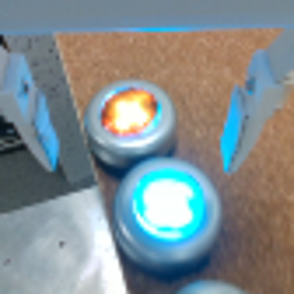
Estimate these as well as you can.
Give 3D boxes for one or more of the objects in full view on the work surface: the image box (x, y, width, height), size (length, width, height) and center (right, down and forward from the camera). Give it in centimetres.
round silver canister: [112, 158, 108, 115]; [6.9, 6.7, 4.1]; [1.4, 4.8, 24.0] cm
round silver canister: [84, 80, 91, 88]; [6.6, 6.5, 4.0]; [-1.2, -1.2, 28.0] cm

